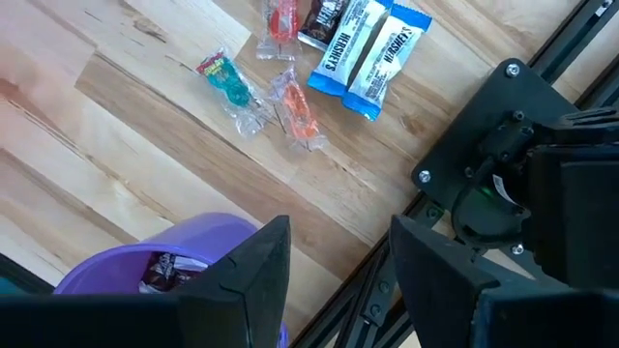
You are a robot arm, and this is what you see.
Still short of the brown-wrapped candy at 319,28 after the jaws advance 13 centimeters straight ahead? Yes.
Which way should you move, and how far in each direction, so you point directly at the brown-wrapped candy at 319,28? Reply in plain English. Jog 1 centimeter to the left and 8 centimeters up.
